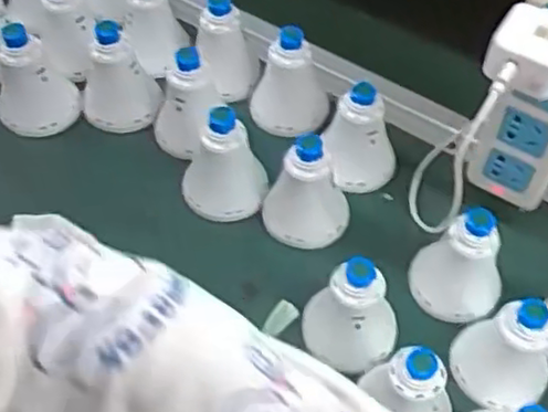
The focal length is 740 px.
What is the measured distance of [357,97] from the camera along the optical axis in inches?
21.56

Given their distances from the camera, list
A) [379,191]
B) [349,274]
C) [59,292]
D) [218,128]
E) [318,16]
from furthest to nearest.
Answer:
[318,16] > [379,191] > [218,128] > [349,274] > [59,292]

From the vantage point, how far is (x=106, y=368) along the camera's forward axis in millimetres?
274

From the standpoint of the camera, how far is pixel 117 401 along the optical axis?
28.0cm

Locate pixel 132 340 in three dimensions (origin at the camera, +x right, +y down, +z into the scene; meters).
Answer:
(-0.052, 0.050, 0.273)

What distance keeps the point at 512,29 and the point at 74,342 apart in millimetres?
281

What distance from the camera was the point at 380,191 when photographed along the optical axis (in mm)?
595

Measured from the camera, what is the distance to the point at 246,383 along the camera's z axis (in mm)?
279

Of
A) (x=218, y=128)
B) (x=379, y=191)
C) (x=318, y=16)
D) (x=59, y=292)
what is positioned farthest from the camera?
(x=318, y=16)

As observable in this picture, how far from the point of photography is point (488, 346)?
50.3 cm

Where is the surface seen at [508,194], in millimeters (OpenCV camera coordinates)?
(174, -8, 540)

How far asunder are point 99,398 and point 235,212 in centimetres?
30.0

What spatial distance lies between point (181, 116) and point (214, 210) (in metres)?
0.08

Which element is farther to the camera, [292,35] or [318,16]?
[318,16]

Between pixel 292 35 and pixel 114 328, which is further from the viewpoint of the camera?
pixel 292 35

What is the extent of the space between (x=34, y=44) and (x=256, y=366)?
40.4 centimetres

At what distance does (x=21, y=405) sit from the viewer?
0.919 feet

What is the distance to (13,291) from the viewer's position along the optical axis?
266mm

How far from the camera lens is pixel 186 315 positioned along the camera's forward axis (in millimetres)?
285

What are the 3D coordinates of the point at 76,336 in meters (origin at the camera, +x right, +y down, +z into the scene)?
(-0.071, 0.047, 0.268)

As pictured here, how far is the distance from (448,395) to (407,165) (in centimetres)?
20.6

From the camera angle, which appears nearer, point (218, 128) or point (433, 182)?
point (218, 128)
